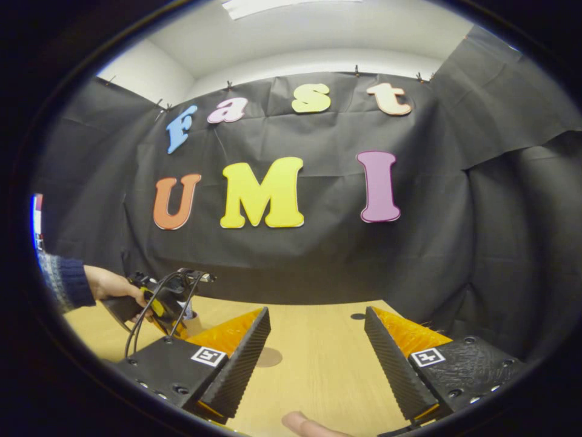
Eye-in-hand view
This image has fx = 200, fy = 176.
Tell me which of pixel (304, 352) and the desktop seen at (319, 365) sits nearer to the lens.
the desktop seen at (319, 365)
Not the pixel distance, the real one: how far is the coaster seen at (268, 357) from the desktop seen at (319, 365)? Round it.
approx. 12 cm
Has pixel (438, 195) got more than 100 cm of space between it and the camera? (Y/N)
N
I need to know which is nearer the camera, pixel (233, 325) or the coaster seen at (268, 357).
pixel (233, 325)
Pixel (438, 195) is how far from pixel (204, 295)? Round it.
approx. 114 cm
